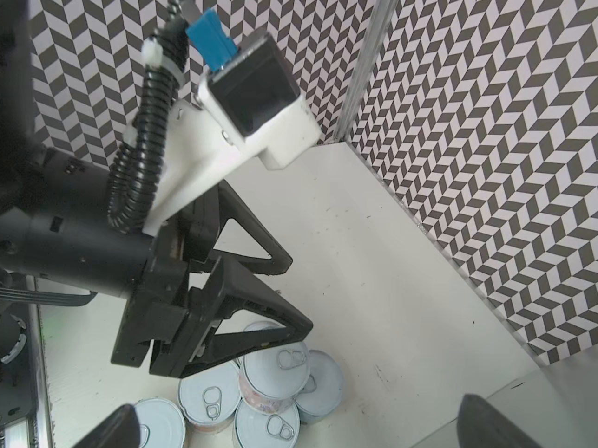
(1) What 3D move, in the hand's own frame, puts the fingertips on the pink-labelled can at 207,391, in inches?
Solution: 3.5 to the left, 8.4 down and 7.4 forward
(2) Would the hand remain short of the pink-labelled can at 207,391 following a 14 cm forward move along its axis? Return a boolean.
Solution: True
